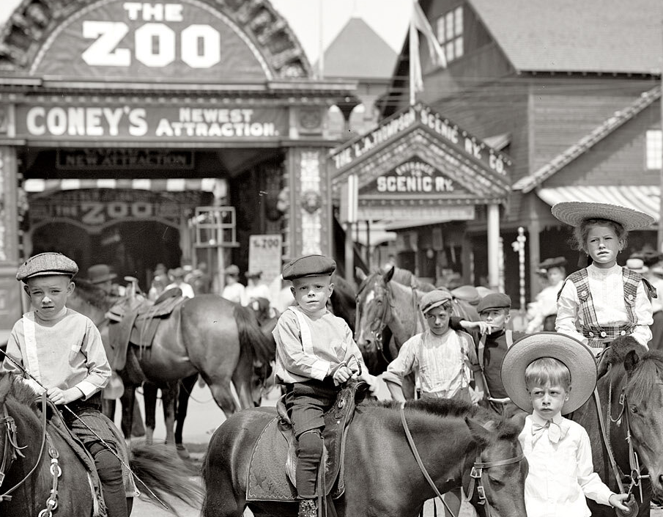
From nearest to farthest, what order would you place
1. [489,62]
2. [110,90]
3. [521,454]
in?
[521,454], [110,90], [489,62]

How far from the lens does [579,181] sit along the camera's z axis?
33841 millimetres

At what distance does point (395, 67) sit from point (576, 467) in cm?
4261

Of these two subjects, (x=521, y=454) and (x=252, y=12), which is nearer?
(x=521, y=454)

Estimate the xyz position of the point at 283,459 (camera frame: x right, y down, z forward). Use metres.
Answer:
(-0.25, 1.06, 6.04)

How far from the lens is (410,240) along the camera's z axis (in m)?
42.2

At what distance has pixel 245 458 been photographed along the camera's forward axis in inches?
242

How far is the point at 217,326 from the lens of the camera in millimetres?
12387

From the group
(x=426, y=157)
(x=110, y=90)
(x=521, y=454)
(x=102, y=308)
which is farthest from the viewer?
(x=426, y=157)

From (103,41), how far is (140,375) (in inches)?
561

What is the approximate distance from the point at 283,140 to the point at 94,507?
20459 millimetres

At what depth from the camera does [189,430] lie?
1461 centimetres

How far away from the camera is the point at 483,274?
3591 centimetres

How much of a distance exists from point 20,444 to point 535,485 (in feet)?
7.67

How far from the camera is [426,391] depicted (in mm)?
8644

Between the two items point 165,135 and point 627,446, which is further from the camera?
point 165,135

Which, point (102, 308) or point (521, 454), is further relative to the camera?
point (102, 308)

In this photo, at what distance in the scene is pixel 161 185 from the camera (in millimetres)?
43265

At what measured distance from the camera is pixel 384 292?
11.5 metres

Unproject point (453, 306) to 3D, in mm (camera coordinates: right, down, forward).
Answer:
(1002, 389, 9267)

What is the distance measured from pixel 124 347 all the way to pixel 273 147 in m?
13.5

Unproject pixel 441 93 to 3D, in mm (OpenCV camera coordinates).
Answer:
(3992, -5940, 41297)

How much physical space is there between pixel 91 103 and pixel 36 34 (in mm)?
1802
